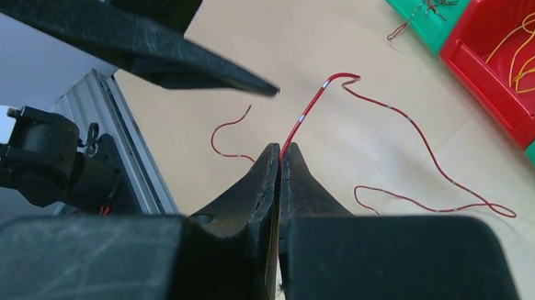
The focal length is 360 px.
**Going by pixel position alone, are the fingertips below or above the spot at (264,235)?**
above

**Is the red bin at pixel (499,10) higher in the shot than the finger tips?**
yes

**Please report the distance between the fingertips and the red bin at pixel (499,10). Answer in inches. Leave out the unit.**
10.7

